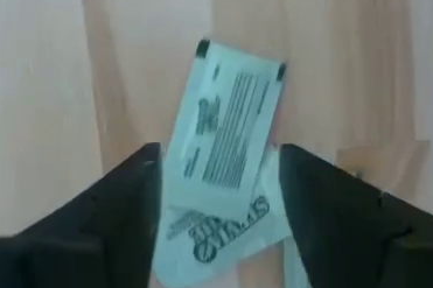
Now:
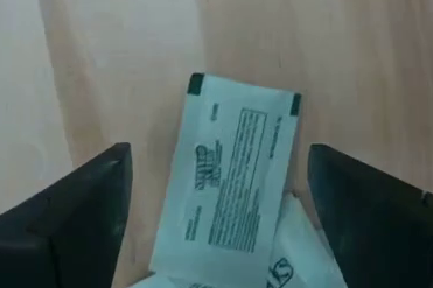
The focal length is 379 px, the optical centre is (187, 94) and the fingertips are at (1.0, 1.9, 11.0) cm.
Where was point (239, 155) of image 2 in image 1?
[233, 109]
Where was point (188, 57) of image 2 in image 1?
[198, 25]
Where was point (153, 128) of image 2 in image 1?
[164, 79]
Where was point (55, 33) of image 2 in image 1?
out of view
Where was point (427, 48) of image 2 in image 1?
[386, 35]
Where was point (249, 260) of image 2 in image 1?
[234, 196]
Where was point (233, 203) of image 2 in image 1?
[226, 147]
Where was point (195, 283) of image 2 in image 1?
[190, 212]
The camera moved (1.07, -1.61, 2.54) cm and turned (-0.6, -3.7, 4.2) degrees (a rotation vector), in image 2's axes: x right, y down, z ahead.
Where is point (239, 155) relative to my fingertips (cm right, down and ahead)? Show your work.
Same point in image 1: (233, 109)
Lens distortion: small
With the camera's turn undone = (233, 109) rotated by (0.6, 3.7, -4.2) degrees = (259, 101)
Disparity in y = 101 − 155 = -54 px
Pixels from centre = 101 − 94 = 7 px
Depth = (focal length × move down − pixels from centre × move ahead) / disparity = (379 × (-1.61) − 7 × 2.54) / (-54) = (-610.19 − 17.78) / (-54) = -627.97 / (-54) = 11.6 cm
Right of the camera = (x − centre x) × depth / focal length = (239 − 187) × 11.6 / 379 = 1.6 cm
Down from the camera = (y − centre y) × depth / focal length = (155 − 94) × 11.6 / 379 = 1.9 cm
Offset = (right, down, depth) − fingertips = (1.6, 1.9, 11.6) − (1.0, 1.9, 11.0) = (0.6, 0.0, 0.6) cm
Between the fingers? maybe
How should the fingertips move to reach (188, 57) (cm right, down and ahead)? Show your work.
Same point in image 1: (198, 25)
Lens distortion: small
With the camera's turn undone = (198, 25) rotated by (0.6, 3.7, -4.2) degrees = (217, 19)
Disparity in y = 19 − 57 = -38 px
Pixels from centre = 19 − 94 = -75 px
Depth = (focal length × move down − pixels from centre × move ahead) / disparity = (379 × (-1.61) − (-75) × 2.54) / (-38) = (-610.19 − (-190.5)) / (-38) = -419.69 / (-38) = 11.0 cm
Right of the camera = (x − centre x) × depth / focal length = (188 − 187) × 11.0 / 379 = 0.0 cm
Down from the camera = (y − centre y) × depth / focal length = (57 − 94) × 11.0 / 379 = -1.1 cm
Offset = (right, down, depth) − fingertips = (0.0, -1.1, 11.0) − (1.0, 1.9, 11.0) = (-1.0, -3.0, 0.0) cm
Between the fingers? no
